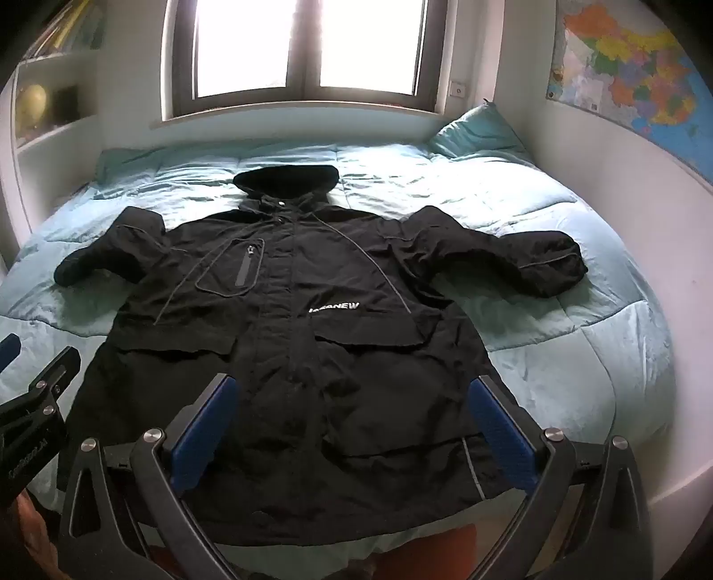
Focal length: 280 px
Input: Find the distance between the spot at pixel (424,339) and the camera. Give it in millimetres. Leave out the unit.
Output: 359
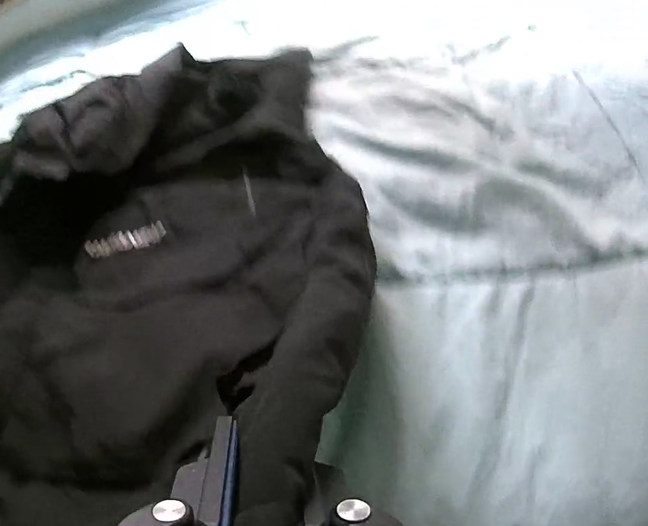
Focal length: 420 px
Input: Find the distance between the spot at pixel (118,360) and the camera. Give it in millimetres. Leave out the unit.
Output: 212
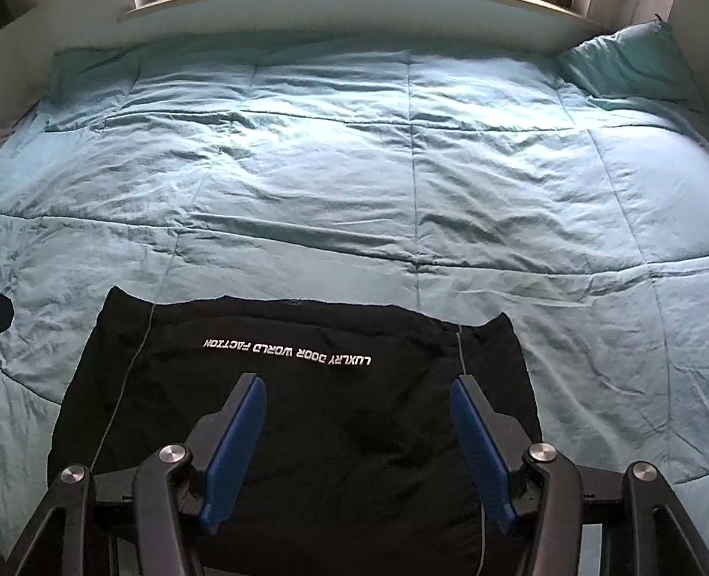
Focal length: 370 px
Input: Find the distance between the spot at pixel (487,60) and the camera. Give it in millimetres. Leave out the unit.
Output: 759
